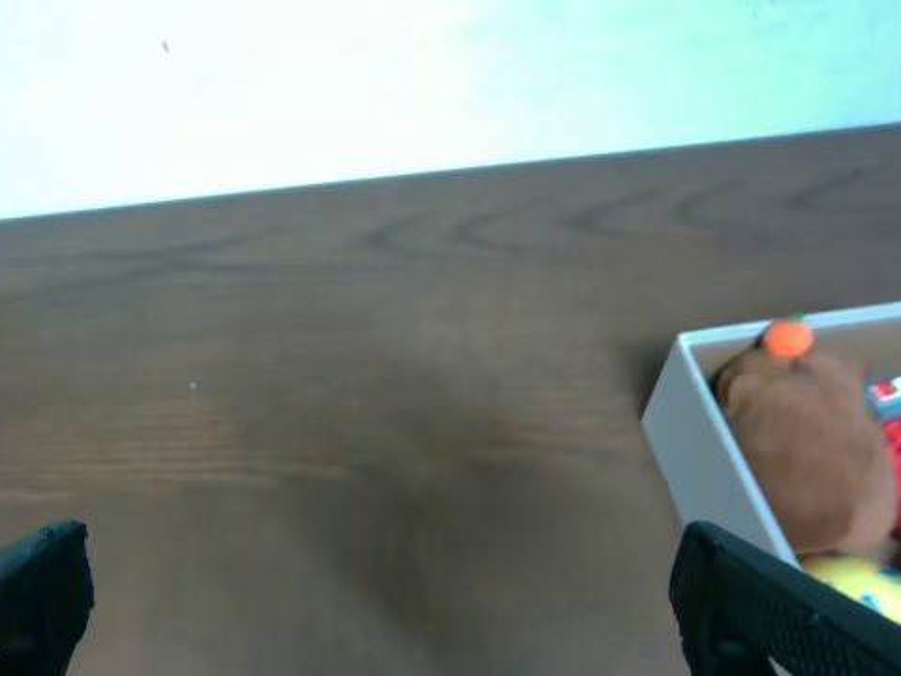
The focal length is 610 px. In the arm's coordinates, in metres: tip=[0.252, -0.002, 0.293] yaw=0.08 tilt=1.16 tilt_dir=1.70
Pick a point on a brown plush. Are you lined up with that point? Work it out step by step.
Brown plush: pixel (808, 432)
Where the gripper would land if lowered straight down: below the image
Error right in the image ≈ 0.208 m
Error up in the image ≈ 0.131 m
Image right, in the arm's axes = (cos(yaw), sin(yaw)) = (cos(0.08), sin(0.08)) = (0.997, 0.080)
Image up, in the arm's axes = (-sin(yaw), cos(yaw)) = (-0.080, 0.997)
Move = error right · image right + error up · image up = 0.208 · (0.997, 0.080) + 0.131 · (-0.080, 0.997) = (0.197, 0.147) m
New position = tip + move = (0.252, -0.002) + (0.197, 0.147) = (0.449, 0.145) m
Distance to move = √(0.197² + 0.147²) = 0.246 m
Lined up (within 0.02 m)? 0.246 ≥ 0.02, so no
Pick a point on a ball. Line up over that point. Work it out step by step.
Ball: pixel (866, 581)
Where the gripper would land if lowered straight down: below the image
Error right in the image ≈ 0.220 m
Error up in the image ≈ 0.065 m
Image right, in the arm's axes = (cos(yaw), sin(yaw)) = (cos(0.08), sin(0.08)) = (0.997, 0.080)
Image up, in the arm's axes = (-sin(yaw), cos(yaw)) = (-0.080, 0.997)
Move = error right · image right + error up · image up = 0.220 · (0.997, 0.080) + 0.065 · (-0.080, 0.997) = (0.214, 0.082) m
New position = tip + move = (0.252, -0.002) + (0.214, 0.082) = (0.466, 0.080) m
Distance to move = √(0.214² + 0.082²) = 0.229 m
Lined up before the move (within 0.02 m)? 0.229 ≥ 0.02, so no
